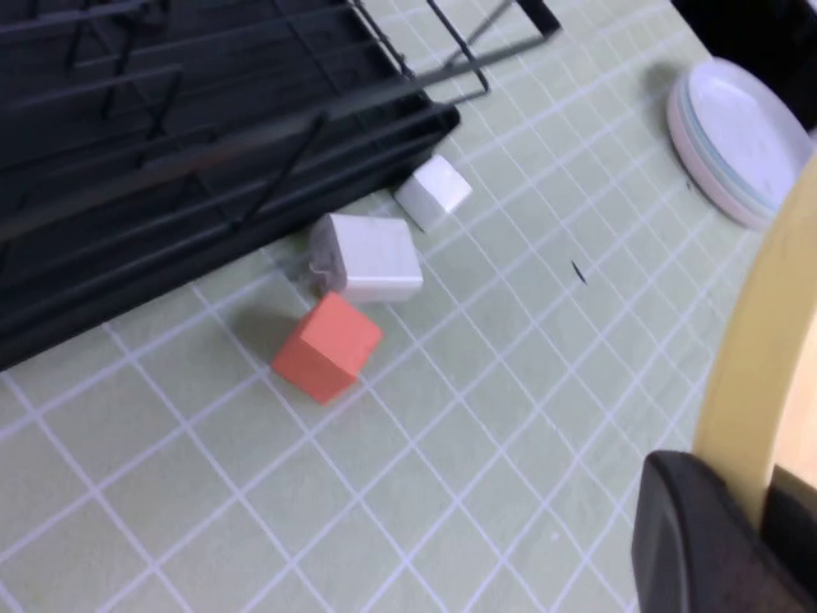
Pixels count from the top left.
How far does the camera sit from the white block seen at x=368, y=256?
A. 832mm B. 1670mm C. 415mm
C. 415mm
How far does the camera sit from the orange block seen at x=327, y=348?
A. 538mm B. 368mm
B. 368mm
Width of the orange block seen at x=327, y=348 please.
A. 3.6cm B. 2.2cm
A. 3.6cm
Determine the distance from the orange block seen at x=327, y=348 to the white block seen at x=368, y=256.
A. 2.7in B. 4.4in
A. 2.7in
